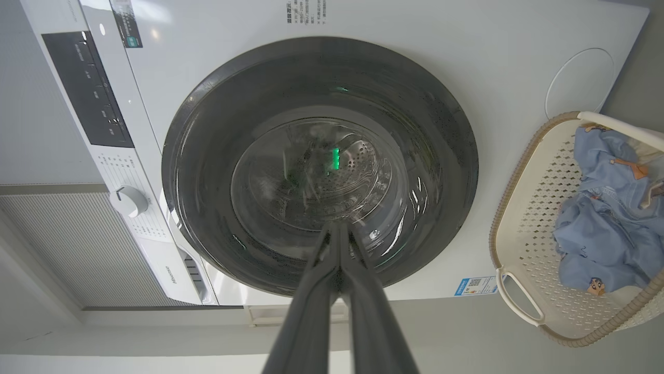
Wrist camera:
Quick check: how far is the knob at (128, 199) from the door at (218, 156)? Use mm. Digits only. 187
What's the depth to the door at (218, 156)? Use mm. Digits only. 363
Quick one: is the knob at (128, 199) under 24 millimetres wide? Nope
